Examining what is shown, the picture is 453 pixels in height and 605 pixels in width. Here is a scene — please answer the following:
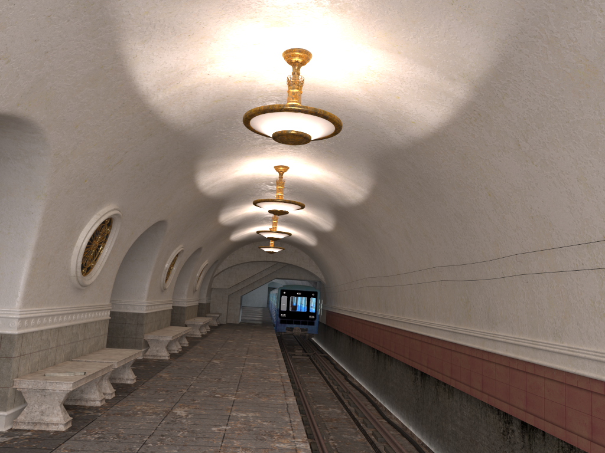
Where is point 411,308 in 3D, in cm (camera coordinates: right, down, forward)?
(222, 168, 1067)

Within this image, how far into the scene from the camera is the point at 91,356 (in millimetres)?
7515

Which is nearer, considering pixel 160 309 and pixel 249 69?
pixel 249 69

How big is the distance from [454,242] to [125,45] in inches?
208

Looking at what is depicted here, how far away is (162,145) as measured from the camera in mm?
6948

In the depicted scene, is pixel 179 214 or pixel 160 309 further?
pixel 160 309

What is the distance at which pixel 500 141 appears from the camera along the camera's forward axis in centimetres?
519

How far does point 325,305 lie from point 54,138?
21373mm

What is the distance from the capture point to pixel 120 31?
418 centimetres

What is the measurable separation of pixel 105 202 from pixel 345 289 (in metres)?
13.0

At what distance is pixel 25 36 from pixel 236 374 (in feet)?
25.1

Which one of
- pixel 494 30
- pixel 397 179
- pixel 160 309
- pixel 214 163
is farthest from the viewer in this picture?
pixel 160 309

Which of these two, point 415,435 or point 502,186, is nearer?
point 502,186

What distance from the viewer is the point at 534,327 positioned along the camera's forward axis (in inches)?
229

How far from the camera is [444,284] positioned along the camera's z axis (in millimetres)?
8639

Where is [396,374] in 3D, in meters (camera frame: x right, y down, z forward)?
(2.14, 3.38, 11.98)

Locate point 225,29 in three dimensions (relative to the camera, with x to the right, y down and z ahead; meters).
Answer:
(-0.70, -1.79, 4.75)

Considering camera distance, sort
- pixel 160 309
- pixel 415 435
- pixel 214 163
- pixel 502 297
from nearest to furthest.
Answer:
pixel 502 297
pixel 214 163
pixel 415 435
pixel 160 309

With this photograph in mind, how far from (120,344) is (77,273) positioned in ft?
16.3

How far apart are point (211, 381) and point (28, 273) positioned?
14.1 feet

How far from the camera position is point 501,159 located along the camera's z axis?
5382mm

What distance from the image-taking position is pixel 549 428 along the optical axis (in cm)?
543

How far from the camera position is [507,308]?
6456mm
